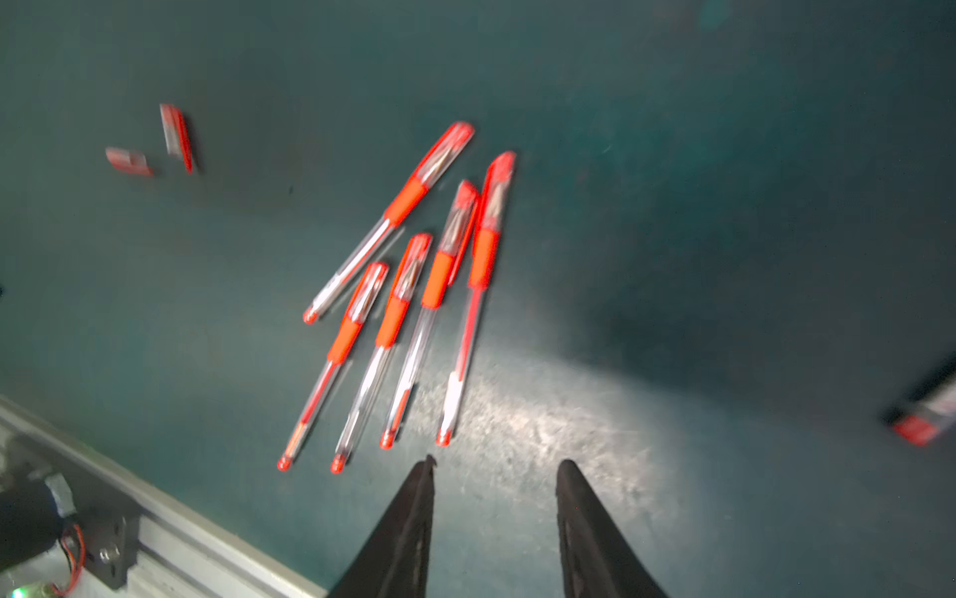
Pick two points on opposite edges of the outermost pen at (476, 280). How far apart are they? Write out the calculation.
Real size: about 15.2 cm
Opposite edges: (443, 445), (503, 153)
Size in pixels = sqrt((503 - 443)^2 + (445 - 153)^2) = 298 px
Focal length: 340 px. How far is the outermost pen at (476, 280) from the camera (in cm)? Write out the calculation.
Depth = focal length * real size / size in pixels = 340 * 15.2 / 298 = 17.3 cm
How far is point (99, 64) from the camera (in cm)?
29.6
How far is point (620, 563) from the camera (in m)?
0.062
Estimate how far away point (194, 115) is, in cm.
25.7
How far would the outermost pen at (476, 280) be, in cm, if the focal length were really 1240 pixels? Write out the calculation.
Depth = focal length * real size / size in pixels = 1240 * 15.2 / 298 = 63.2 cm
